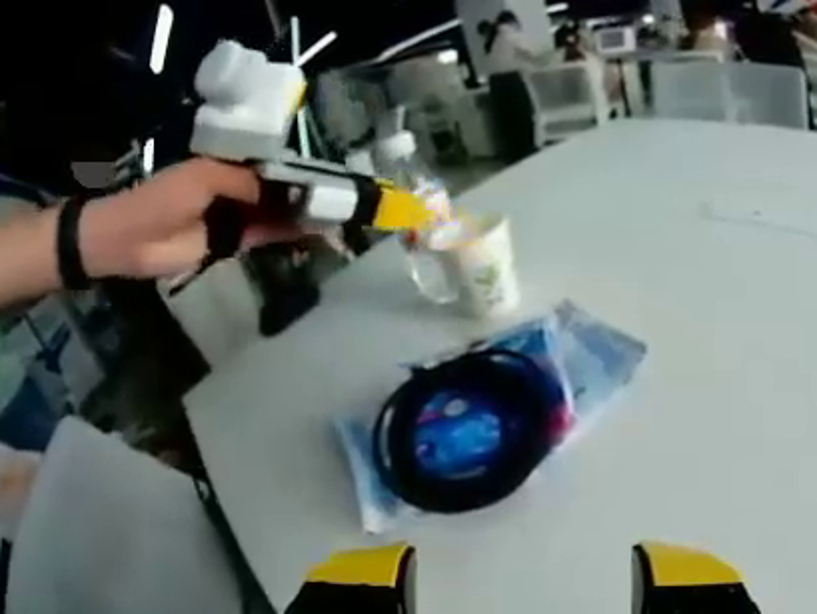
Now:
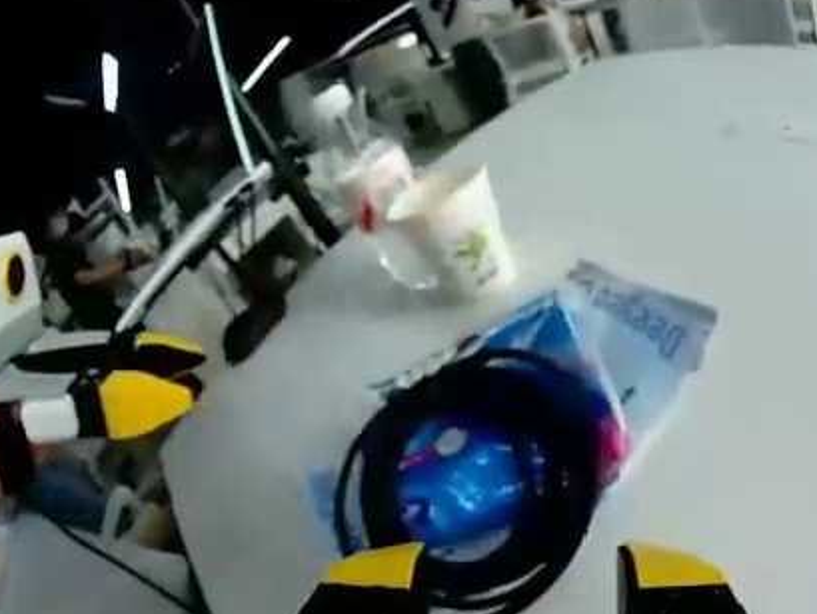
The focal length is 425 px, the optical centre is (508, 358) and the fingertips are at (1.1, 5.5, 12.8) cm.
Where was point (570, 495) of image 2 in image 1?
[529, 449]
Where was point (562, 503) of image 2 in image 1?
[523, 453]
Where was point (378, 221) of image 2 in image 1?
[419, 245]
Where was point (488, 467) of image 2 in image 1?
[479, 426]
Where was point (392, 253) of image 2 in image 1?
[424, 271]
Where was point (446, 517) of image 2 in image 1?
[446, 455]
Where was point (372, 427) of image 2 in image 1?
[400, 391]
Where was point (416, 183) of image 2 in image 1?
[454, 220]
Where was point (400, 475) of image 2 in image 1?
[418, 425]
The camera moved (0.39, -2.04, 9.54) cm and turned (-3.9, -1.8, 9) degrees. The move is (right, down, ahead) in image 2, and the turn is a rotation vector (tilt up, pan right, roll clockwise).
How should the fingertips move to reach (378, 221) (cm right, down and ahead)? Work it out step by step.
Match in image 1: (419, 245)
Lens distortion: too large to triangulate
Depth by eye ≈ 28.7 cm
Right of the camera ≈ -9.5 cm
Down from the camera ≈ -10.0 cm
From the fingertips = (right, down, depth) - fingertips = (-9.5, -10.0, 28.7) - (1.1, 5.5, 12.8) = (-10.6, -15.5, 15.9) cm
Between the fingers? no
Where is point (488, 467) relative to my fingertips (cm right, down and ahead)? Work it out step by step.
Match in image 1: (479, 426)
Lens distortion: small
With the camera's turn undone = (479, 426) rotated by (3.9, 1.8, -9) degrees = (501, 399)
Shift in y = 399 - 467 = -68 px
Pixels from centre = 399 - 358 = 41 px
Depth = (focal length × move down - pixels from centre × move ahead) / shift = (425 × (-2.04) - 41 × 9.54) / (-68) = (-867 - 391.14) / (-68) = -1258.14 / (-68) = 18.5 cm
Right of the camera = (x - centre x) × depth / focal length = (488 - 508) × 18.5 / 425 = -0.9 cm
Down from the camera = (y - centre y) × depth / focal length = (467 - 358) × 18.5 / 425 = 4.7 cm
From the fingertips = (right, down, depth) - fingertips = (-0.9, 4.7, 18.5) - (1.1, 5.5, 12.8) = (-2.0, -0.8, 5.7) cm
Between the fingers? no
